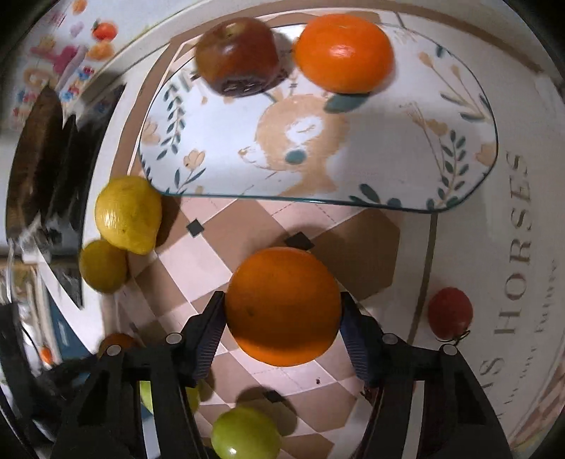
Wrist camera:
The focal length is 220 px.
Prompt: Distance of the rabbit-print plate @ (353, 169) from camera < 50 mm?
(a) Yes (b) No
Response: b

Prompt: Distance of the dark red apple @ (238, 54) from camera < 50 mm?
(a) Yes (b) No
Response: b

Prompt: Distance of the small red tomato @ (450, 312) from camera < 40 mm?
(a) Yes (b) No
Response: b

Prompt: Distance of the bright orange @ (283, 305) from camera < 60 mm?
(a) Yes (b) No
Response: b

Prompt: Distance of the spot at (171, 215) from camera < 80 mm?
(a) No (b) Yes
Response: a

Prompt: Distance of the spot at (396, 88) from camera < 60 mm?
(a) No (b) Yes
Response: a

